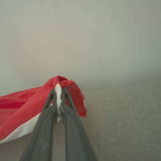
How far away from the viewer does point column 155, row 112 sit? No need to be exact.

0.20 metres

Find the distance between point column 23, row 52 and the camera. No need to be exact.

0.37 metres

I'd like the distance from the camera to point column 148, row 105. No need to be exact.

0.21 metres

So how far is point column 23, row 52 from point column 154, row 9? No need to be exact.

0.39 metres

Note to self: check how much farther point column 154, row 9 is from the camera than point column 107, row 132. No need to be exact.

0.13 metres

